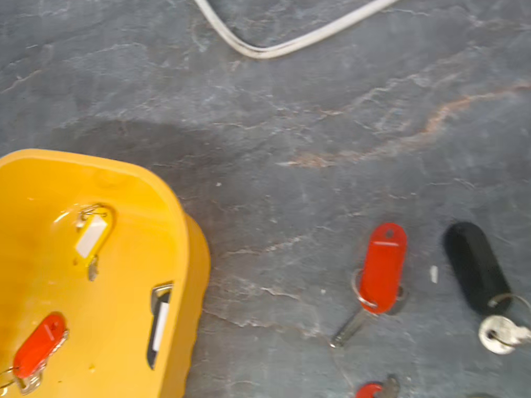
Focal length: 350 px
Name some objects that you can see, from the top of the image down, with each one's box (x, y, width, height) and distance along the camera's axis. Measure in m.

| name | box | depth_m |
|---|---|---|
| key with yellow tag | [73, 204, 42, 77] | 0.263 |
| key with red tag | [330, 223, 77, 125] | 0.194 |
| key with black tag | [146, 282, 27, 88] | 0.239 |

